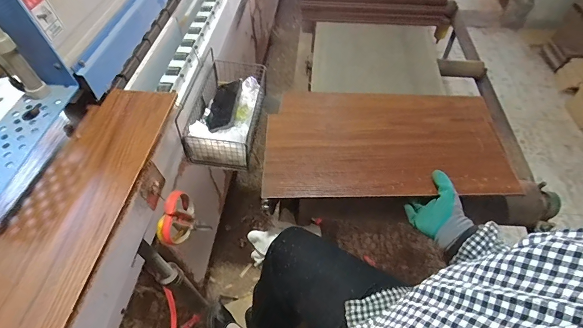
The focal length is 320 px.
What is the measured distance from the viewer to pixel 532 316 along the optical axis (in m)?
0.230

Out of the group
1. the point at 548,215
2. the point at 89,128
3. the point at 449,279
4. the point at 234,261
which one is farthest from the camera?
the point at 234,261

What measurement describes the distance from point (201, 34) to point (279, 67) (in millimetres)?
1189

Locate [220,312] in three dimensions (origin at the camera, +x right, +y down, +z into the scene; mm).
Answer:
(-197, 408, 872)

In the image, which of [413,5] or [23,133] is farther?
[413,5]

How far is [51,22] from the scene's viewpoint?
42.9cm

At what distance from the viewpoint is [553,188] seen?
1.421 metres

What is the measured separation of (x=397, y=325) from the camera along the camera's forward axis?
29.7cm

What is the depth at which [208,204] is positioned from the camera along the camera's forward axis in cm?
120.1

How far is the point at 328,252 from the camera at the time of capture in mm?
587

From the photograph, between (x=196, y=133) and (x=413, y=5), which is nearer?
(x=196, y=133)

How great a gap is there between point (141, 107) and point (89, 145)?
0.099m

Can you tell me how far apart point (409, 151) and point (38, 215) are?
0.640 m

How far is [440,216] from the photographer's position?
0.539 meters

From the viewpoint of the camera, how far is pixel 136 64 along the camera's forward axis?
0.625 m

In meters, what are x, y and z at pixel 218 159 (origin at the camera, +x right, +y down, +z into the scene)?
(-0.153, -0.009, 0.658)

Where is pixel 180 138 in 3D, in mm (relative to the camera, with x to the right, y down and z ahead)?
(-215, -50, 612)

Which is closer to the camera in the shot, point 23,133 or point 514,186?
point 23,133

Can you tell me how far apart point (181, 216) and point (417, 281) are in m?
0.991

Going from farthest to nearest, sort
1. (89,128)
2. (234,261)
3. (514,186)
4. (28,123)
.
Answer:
(234,261), (514,186), (89,128), (28,123)

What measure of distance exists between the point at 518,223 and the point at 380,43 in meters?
0.598

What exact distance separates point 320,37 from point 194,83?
0.507 metres

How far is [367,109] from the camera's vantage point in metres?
0.744
